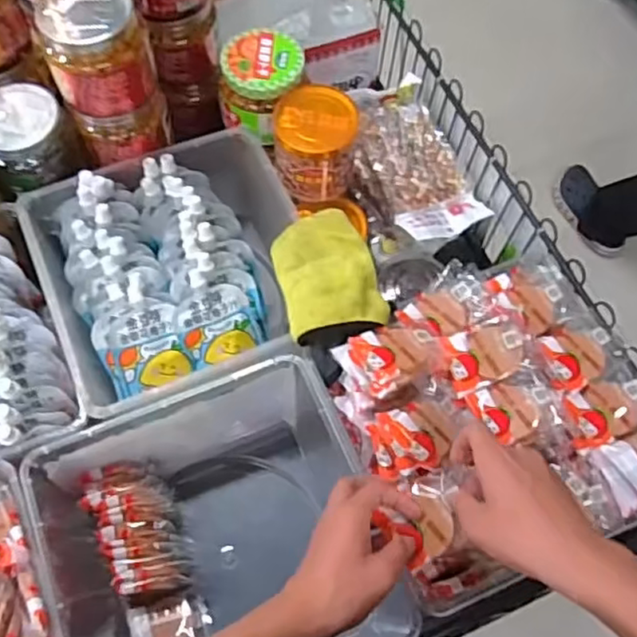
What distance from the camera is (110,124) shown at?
29.65 inches

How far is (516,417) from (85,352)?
455 mm

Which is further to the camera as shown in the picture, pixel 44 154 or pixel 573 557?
pixel 44 154

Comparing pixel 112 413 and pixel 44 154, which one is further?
pixel 44 154

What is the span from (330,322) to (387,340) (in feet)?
0.206

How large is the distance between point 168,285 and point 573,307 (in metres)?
0.453

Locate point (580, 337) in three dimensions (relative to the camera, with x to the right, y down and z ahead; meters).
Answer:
(0.259, 0.020, 0.635)

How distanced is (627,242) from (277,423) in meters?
1.176

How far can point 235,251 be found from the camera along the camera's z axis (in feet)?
2.514

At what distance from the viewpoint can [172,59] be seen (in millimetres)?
826

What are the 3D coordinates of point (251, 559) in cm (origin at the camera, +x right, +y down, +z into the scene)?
(-7.7, 27.5, 70.8)

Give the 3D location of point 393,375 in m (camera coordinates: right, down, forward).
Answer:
(0.069, 0.054, 0.595)

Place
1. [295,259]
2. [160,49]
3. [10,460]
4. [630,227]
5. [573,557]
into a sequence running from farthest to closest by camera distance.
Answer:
[630,227]
[160,49]
[295,259]
[10,460]
[573,557]

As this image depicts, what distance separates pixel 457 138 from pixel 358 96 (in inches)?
5.58

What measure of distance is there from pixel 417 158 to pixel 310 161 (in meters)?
0.153

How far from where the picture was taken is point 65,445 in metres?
0.625

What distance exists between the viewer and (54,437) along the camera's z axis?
0.624 metres

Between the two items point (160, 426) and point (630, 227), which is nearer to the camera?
point (160, 426)

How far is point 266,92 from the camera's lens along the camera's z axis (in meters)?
0.751

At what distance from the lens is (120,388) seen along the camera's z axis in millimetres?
722

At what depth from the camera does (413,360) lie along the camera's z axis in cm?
60.2

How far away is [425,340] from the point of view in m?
0.618

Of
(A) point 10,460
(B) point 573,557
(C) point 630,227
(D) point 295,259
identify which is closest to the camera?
(B) point 573,557
